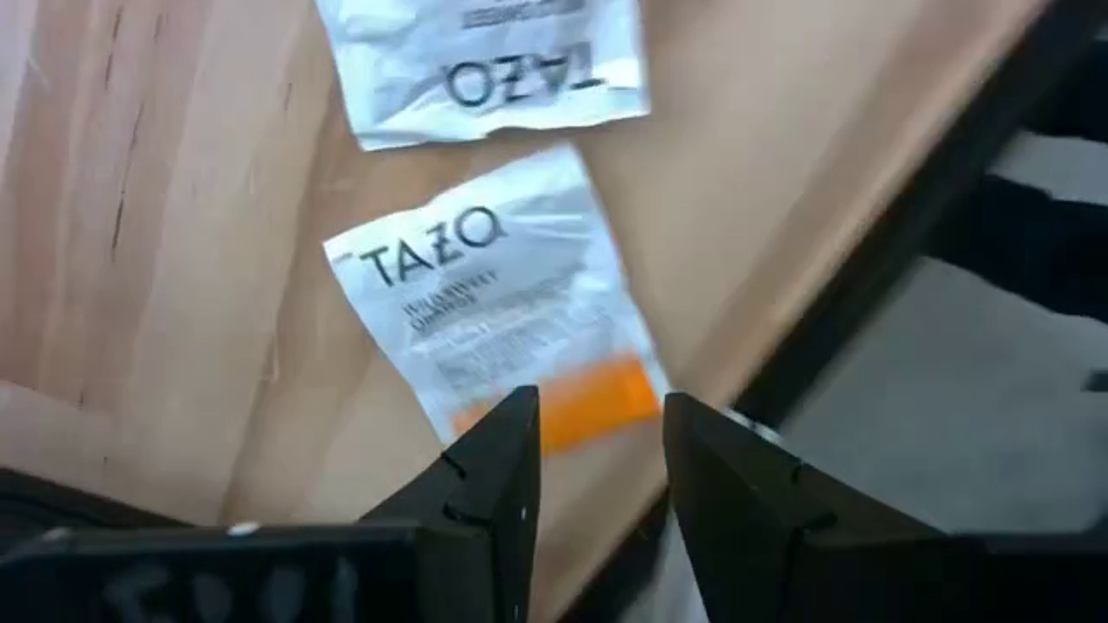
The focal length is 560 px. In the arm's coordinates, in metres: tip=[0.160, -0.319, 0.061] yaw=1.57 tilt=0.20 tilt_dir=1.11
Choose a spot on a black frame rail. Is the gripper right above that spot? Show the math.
Black frame rail: at (901, 206)
Spot straight below the gripper: (569, 324)
Gap right in the picture ≈ 0.086 m
Gap up in the picture ≈ 0.028 m
Picture right, in the arm's axes = (cos(yaw), sin(yaw)) = (cos(1.57), sin(1.57)) = (0.001, 1.000)
Picture up, in the arm's axes = (-sin(yaw), cos(yaw)) = (-1.000, 0.001)
Move = gap right * picture right + gap up * picture up = 0.086 * (0.001, 1.000) + 0.028 * (-1.000, 0.001) = (-0.028, 0.086) m
Target = tip + move = (0.160, -0.319) + (-0.028, 0.086) = (0.132, -0.233) m
Length of the move = sqrt((-0.028)^2 + 0.086^2) = 0.090 m
Lined up (within 0.02 m)? 0.090 >= 0.02, so no
